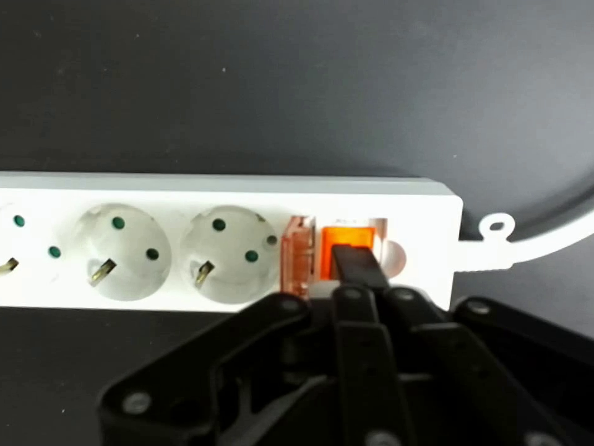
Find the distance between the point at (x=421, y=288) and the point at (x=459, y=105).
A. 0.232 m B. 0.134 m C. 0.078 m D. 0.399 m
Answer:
C
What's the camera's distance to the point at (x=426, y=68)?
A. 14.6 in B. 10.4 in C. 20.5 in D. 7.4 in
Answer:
D
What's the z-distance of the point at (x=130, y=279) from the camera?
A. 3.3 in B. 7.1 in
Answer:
B
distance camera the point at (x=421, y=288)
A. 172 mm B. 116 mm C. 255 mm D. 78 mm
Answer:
A
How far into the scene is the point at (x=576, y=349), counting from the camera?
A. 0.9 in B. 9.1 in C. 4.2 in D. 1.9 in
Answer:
C
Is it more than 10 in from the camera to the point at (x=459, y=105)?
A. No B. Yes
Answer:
A
